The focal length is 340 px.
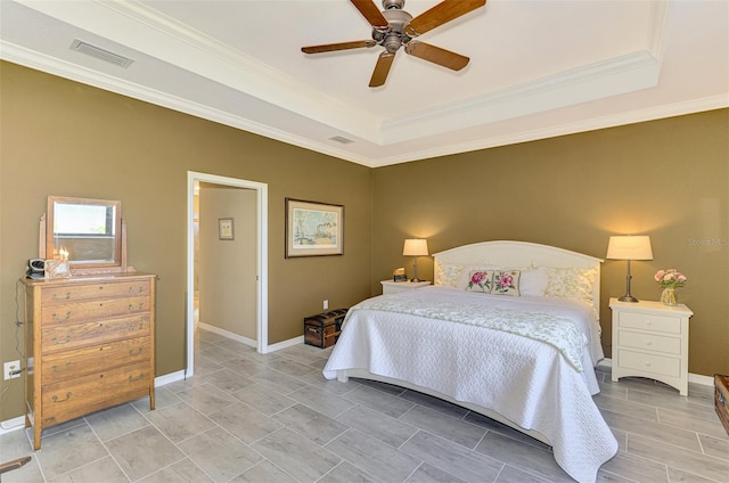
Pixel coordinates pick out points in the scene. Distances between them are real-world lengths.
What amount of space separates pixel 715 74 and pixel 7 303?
584cm

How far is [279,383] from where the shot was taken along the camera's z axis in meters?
3.33

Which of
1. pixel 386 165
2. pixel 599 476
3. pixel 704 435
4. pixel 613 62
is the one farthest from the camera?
pixel 386 165

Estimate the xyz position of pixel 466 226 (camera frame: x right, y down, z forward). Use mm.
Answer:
(1466, -221, 4867)

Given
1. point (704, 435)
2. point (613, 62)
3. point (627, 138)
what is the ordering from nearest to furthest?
point (704, 435) < point (613, 62) < point (627, 138)

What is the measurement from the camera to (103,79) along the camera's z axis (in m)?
2.83

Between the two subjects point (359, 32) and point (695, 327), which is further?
point (695, 327)

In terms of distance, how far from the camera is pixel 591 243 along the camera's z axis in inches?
154

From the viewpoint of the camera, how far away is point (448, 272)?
15.7 feet

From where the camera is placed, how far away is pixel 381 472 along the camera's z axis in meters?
2.05

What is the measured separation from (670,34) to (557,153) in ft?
6.12

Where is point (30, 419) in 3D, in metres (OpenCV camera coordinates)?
(-2.44, 1.30, 2.47)

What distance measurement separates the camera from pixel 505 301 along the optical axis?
3408 millimetres

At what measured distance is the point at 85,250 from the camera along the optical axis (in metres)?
2.77

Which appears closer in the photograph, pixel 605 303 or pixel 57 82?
pixel 57 82

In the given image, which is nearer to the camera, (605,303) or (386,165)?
(605,303)

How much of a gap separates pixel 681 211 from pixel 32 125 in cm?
581

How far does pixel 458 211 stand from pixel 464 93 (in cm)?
169

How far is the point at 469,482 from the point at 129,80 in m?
3.95

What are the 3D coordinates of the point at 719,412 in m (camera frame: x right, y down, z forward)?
(2.81, 1.36, 2.68)

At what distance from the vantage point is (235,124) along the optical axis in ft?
12.5

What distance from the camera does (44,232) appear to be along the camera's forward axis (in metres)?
2.57

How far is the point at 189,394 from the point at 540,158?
4.67 metres
